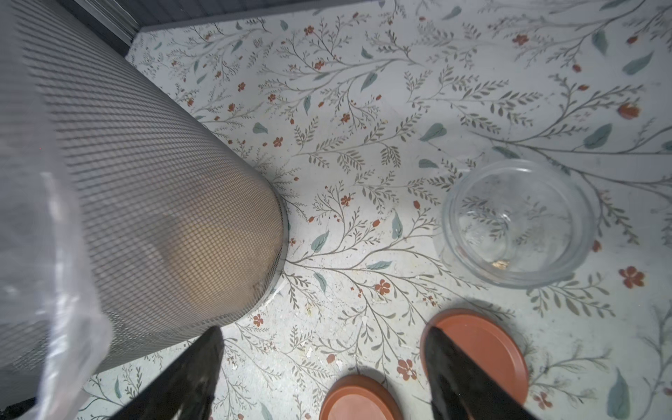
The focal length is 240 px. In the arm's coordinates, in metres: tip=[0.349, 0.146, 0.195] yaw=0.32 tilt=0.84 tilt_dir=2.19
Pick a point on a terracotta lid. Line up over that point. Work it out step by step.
Terracotta lid: at (358, 398)
Where the gripper would land: (377, 310)
Error right in the image ≈ -0.022 m
Error up in the image ≈ -0.074 m
Image right, in the arm's axes = (cos(yaw), sin(yaw)) = (cos(0.32), sin(0.32)) = (0.949, 0.315)
Image up, in the arm's axes = (-sin(yaw), cos(yaw)) = (-0.315, 0.949)
Move = error right × image right + error up × image up = -0.022 × (0.949, 0.315) + (-0.074) × (-0.315, 0.949) = (0.002, -0.077) m
Target = tip + move = (0.349, 0.146) + (0.002, -0.077) = (0.351, 0.069) m
Length of the move = √(0.002² + (-0.077)²) = 0.077 m
Lined up before moving (within 0.02 m)? 0.077 ≥ 0.02, so no
